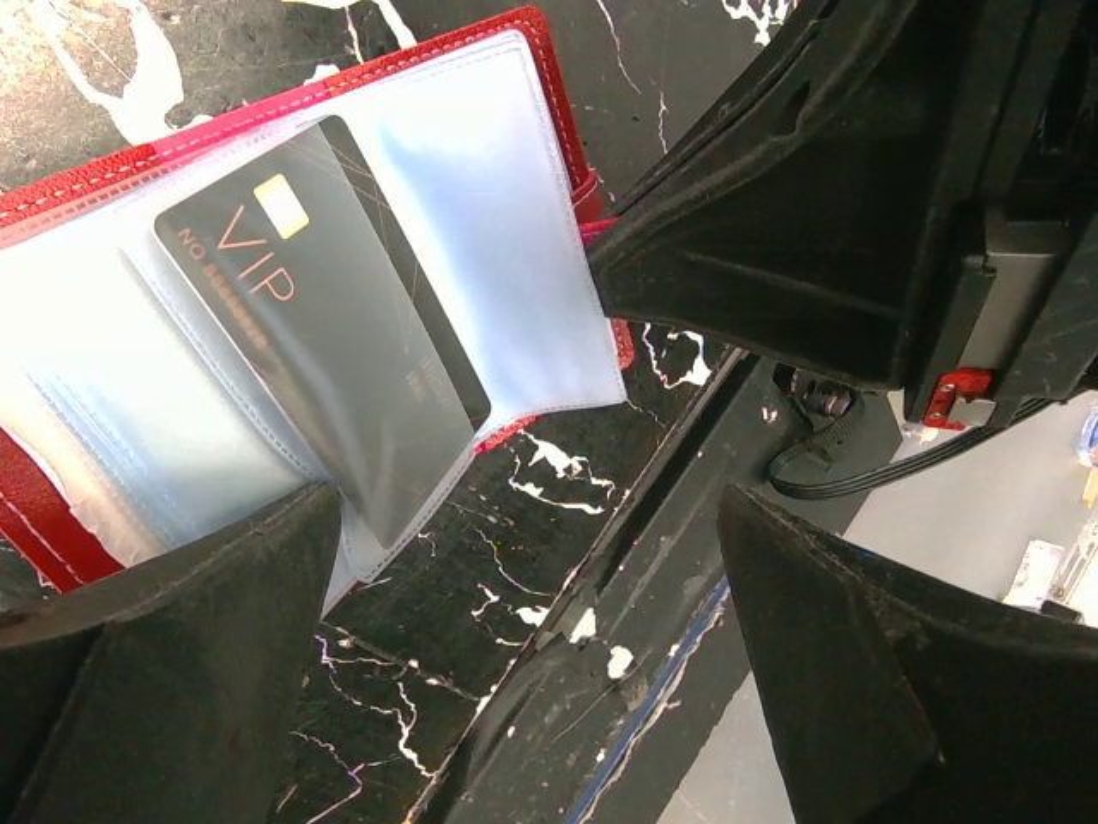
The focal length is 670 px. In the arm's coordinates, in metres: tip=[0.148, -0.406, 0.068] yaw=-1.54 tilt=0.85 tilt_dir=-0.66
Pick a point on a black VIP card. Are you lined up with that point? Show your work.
Black VIP card: pixel (292, 248)
Where the gripper would land if it went straight down: (456, 461)
Offset right in the image ≈ -0.039 m
Offset up in the image ≈ 0.054 m
Image right, in the arm's axes = (cos(yaw), sin(yaw)) = (cos(-1.54), sin(-1.54)) = (0.031, -1.000)
Image up, in the arm's axes = (-sin(yaw), cos(yaw)) = (1.000, 0.031)
Move = offset right × image right + offset up × image up = -0.039 × (0.031, -1.000) + 0.054 × (1.000, 0.031) = (0.053, 0.041) m
Target = tip + move = (0.148, -0.406) + (0.053, 0.041) = (0.201, -0.365) m
Length of the move = √(0.053² + 0.041²) = 0.067 m
Lined up (within 0.02 m)? 0.067 ≥ 0.02, so no
